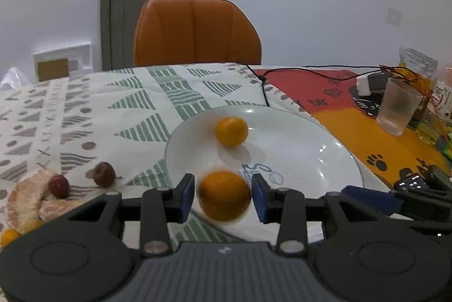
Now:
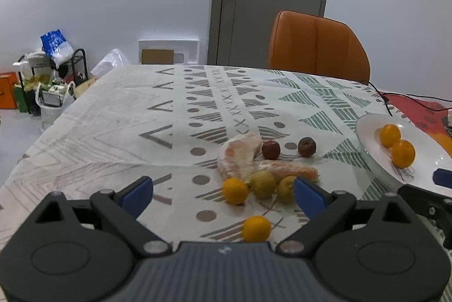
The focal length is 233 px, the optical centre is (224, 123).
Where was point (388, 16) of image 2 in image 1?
out of view
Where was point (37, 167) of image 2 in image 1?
out of view
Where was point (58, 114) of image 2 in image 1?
out of view
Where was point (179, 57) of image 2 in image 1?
[74, 64]
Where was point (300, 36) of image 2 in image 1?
[171, 22]
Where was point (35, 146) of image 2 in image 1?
out of view
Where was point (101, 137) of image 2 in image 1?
out of view
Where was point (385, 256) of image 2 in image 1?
on the gripper
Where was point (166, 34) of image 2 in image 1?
[58, 43]
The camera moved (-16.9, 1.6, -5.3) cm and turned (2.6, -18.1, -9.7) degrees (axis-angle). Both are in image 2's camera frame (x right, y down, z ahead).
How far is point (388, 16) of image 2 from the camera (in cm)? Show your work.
Match in image 1: out of view, so can't triangulate
Depth by eye ≈ 95.1 cm
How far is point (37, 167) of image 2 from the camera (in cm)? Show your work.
Match in image 1: out of view, so can't triangulate
Depth by eye ≈ 21.0 cm
